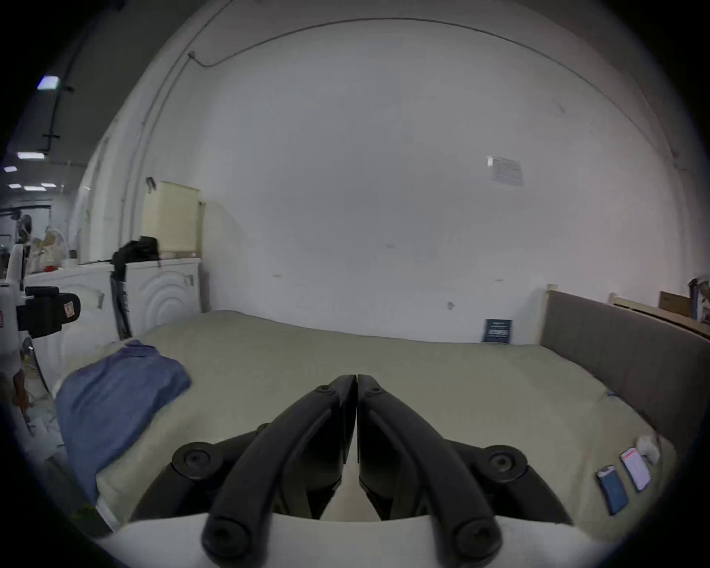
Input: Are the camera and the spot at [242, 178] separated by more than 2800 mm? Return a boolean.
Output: false
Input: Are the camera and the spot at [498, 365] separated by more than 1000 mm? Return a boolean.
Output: false
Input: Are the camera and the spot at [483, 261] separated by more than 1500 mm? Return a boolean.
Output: false
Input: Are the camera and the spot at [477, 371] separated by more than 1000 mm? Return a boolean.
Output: false
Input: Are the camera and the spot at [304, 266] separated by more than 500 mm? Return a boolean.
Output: true
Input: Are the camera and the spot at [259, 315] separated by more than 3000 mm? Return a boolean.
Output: false
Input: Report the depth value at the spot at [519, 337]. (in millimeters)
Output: roughly 953 mm
